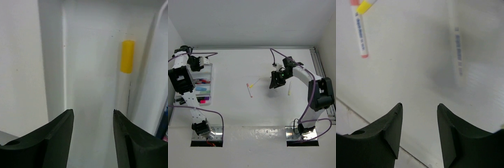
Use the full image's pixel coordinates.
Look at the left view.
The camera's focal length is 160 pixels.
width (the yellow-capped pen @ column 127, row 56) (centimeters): 1.2
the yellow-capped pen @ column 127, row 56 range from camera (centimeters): 15.6
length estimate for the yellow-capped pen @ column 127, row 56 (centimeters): 3.2
